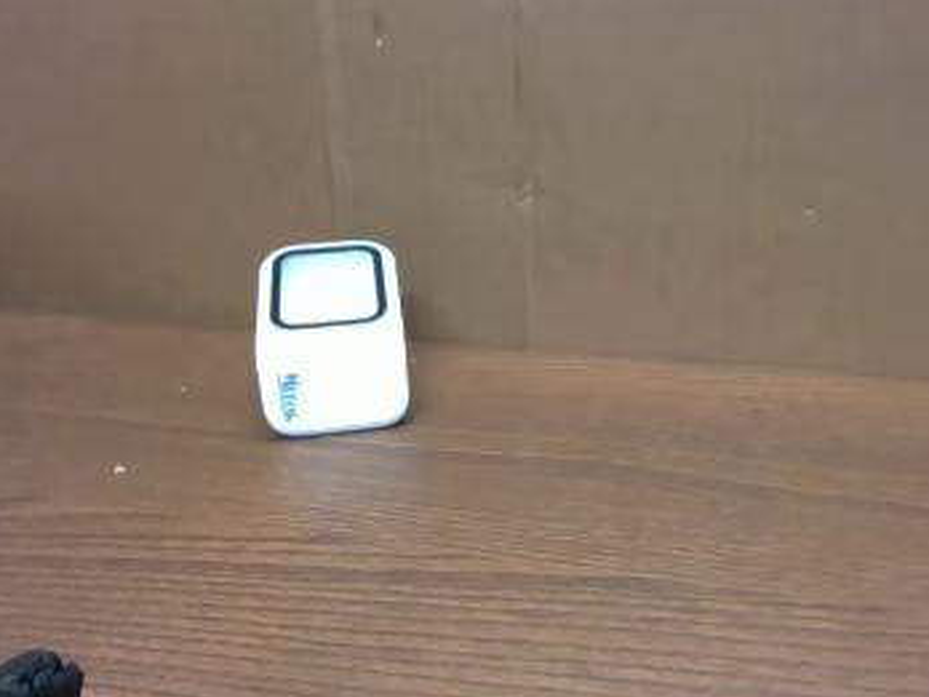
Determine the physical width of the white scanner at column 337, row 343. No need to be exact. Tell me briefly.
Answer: The physical width of the white scanner at column 337, row 343 comes out to 0.09 meters.
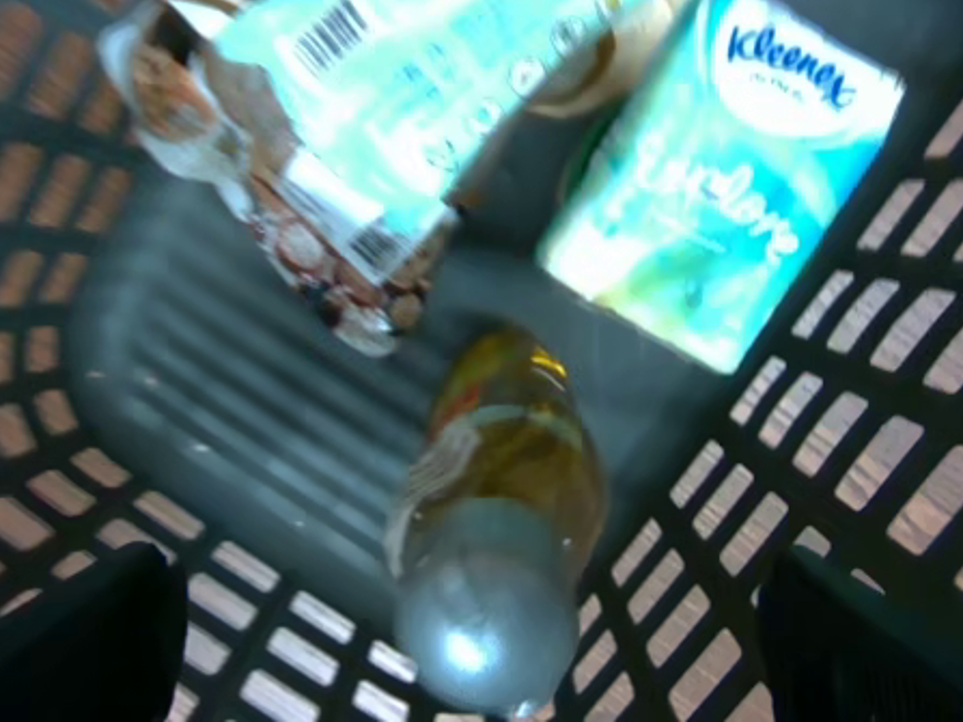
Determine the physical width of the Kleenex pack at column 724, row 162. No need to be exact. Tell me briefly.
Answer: The physical width of the Kleenex pack at column 724, row 162 comes out to 0.05 meters.
